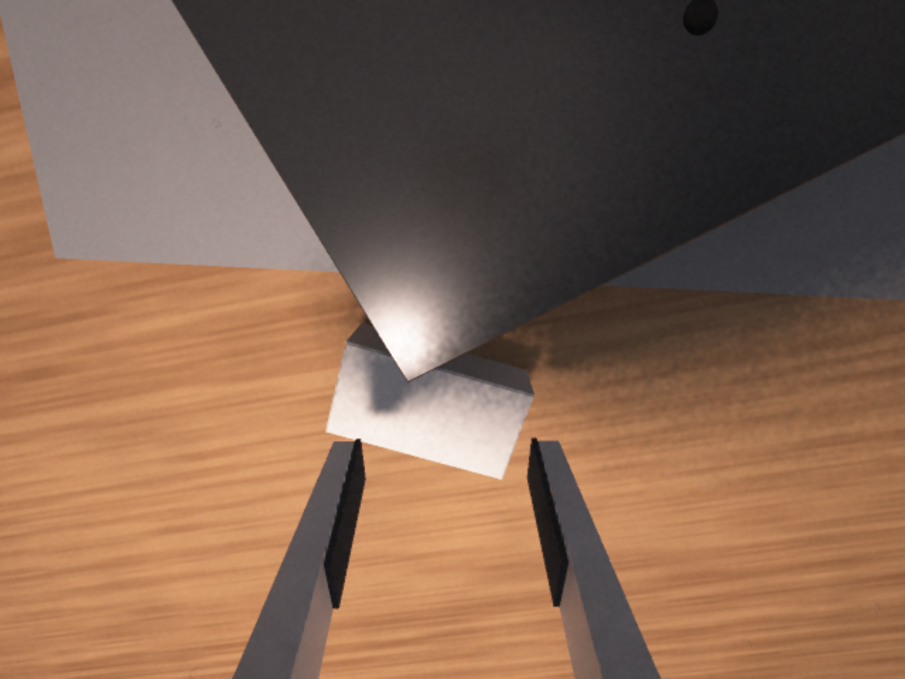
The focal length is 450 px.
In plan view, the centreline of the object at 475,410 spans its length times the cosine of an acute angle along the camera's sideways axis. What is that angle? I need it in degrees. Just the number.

16

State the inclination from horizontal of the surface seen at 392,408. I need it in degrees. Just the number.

0

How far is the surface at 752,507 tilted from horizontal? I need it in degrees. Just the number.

0

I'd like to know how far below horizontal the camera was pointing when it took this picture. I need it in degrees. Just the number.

72

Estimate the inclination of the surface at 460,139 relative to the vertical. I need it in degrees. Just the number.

90

